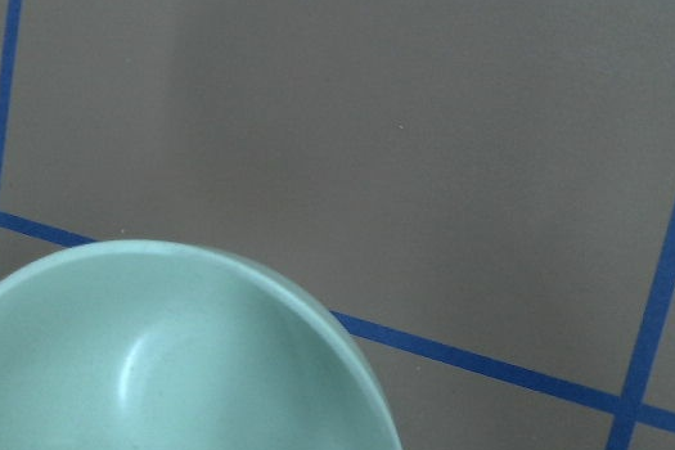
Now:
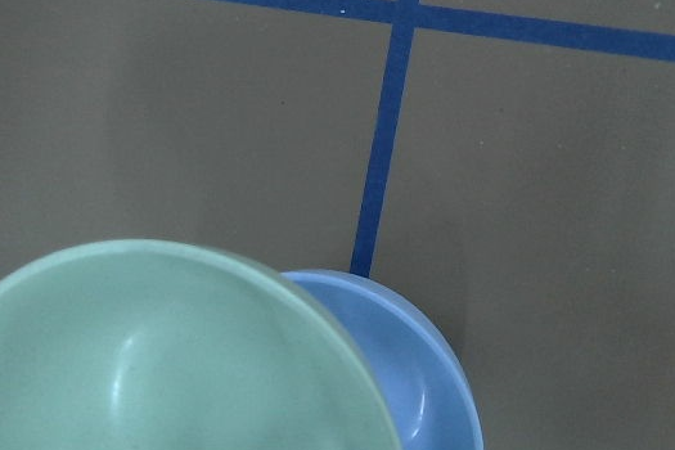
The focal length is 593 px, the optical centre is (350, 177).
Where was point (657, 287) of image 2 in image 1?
hidden
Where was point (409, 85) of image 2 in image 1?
out of view
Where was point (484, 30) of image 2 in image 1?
[32, 232]
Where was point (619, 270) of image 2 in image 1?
hidden
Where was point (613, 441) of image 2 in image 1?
out of view
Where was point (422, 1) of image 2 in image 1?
out of view
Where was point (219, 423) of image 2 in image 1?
out of view
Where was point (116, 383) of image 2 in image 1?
out of view
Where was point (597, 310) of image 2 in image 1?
hidden
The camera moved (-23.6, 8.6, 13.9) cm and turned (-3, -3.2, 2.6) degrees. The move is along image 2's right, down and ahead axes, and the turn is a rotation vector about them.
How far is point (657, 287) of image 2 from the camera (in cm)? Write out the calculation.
In image 1: hidden, so can't triangulate
Estimated depth ≈ 24.2 cm
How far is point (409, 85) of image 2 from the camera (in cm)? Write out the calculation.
In image 1: out of view, so can't triangulate
Estimated depth ≈ 26.2 cm
